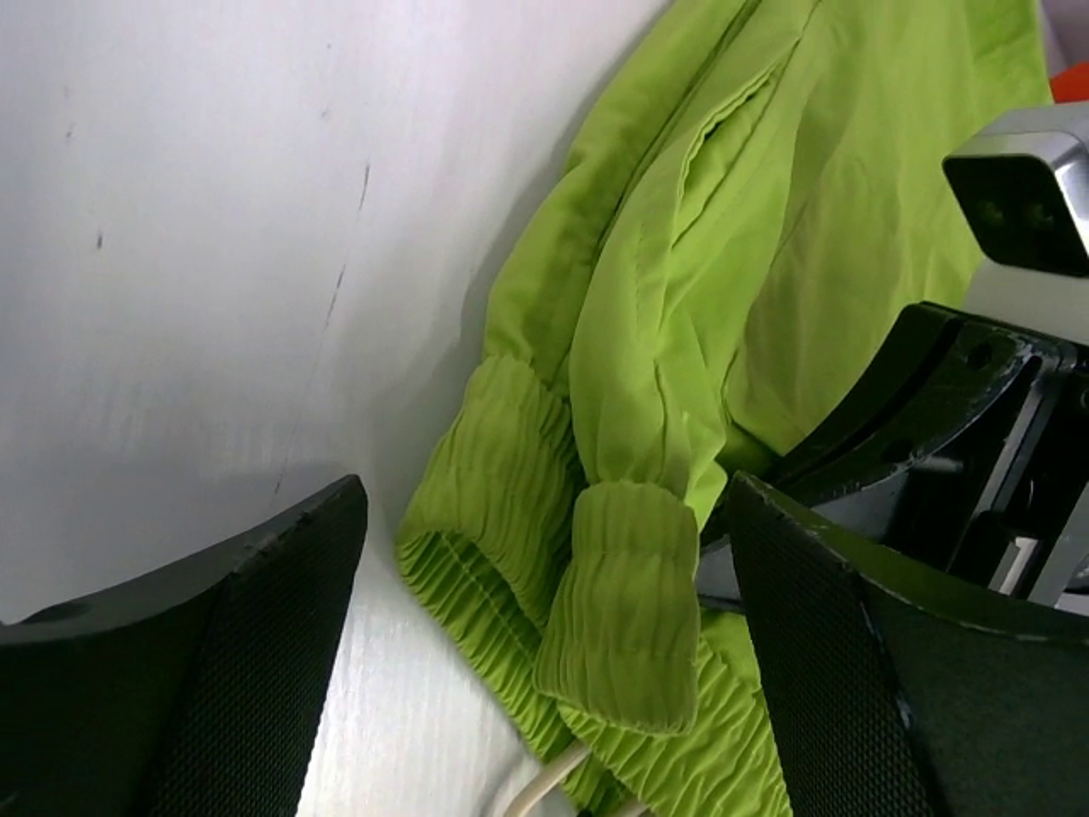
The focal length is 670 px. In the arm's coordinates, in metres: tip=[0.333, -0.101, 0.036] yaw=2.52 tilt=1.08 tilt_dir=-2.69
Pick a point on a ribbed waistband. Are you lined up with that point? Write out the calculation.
Ribbed waistband: at (496, 513)
Going straight down, the gripper lands at: (519, 481)
Offset right in the image ≈ -0.008 m
Offset up in the image ≈ -0.007 m
Image right, in the arm's axes = (cos(yaw), sin(yaw)) = (cos(2.52), sin(2.52)) = (-0.813, 0.582)
Image up, in the arm's axes = (-sin(yaw), cos(yaw)) = (-0.582, -0.813)
Move = offset right · image right + offset up · image up = -0.008 · (-0.813, 0.582) + (-0.007) · (-0.582, -0.813) = (0.011, 0.001) m
New position = tip + move = (0.333, -0.101) + (0.011, 0.001) = (0.344, -0.100) m
Length of the move = √(0.011² + 0.001²) = 0.011 m
Lined up (within 0.02 m)? 0.011 < 0.02, so yes
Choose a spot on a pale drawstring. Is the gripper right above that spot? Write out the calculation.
Pale drawstring: at (541, 788)
Going straight down, the gripper lands at: (519, 481)
Offset right in the image ≈ 0.020 m
Offset up in the image ≈ -0.086 m
Image right, in the arm's axes = (cos(yaw), sin(yaw)) = (cos(2.52), sin(2.52)) = (-0.813, 0.582)
Image up, in the arm's axes = (-sin(yaw), cos(yaw)) = (-0.582, -0.813)
Move = offset right · image right + offset up · image up = 0.020 · (-0.813, 0.582) + (-0.086) · (-0.582, -0.813) = (0.034, 0.082) m
New position = tip + move = (0.333, -0.101) + (0.034, 0.082) = (0.367, -0.019) m
Length of the move = √(0.034² + 0.082²) = 0.089 m
Lined up (within 0.02 m)? 0.089 ≥ 0.02, so no
